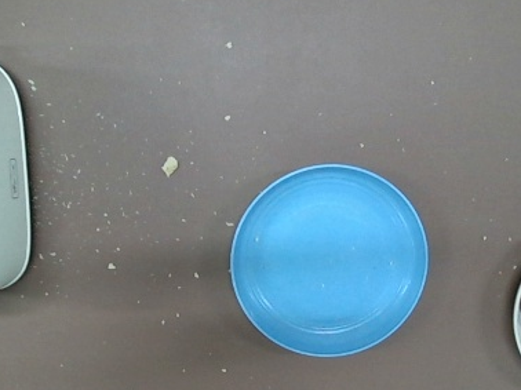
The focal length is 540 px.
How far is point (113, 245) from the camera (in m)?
0.553
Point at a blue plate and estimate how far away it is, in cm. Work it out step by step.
Pixel: (330, 254)
Opposite edges: (230, 260), (427, 260)
Size in pixels = 427 − 230 = 197 px
True size ≈ 19.9 cm
Distance from the camera = focal length × true size / size in pixels = 540 × 19.9 / 197 = 54.5 cm
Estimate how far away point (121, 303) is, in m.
0.564
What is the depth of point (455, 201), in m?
0.550
